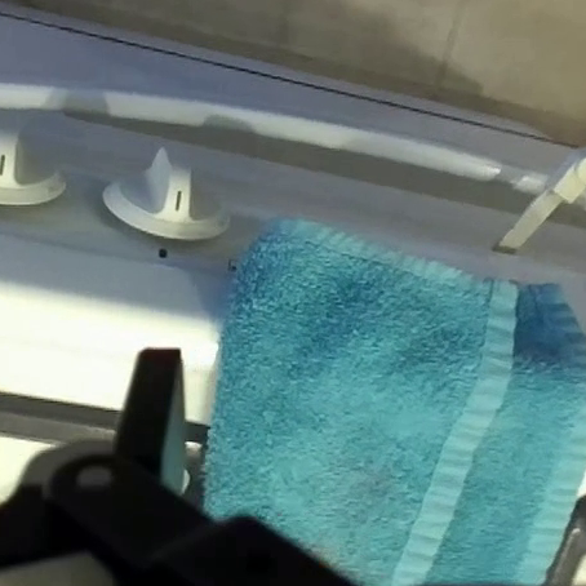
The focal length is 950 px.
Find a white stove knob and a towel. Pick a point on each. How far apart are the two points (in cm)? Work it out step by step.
White stove knob: pixel (161, 204), depth ≈ 41.5 cm
Towel: pixel (408, 378), depth ≈ 37.8 cm
Difference in the image plane ≈ 12.5 cm
Depth difference = 41.5 - 37.8 = 3.7 cm
Distance = √(difference in the image plane² + depth difference²) = √(12.5² + 3.7²) = 13.0 cm
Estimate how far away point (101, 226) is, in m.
0.419
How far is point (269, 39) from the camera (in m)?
1.281
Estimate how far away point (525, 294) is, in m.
0.427
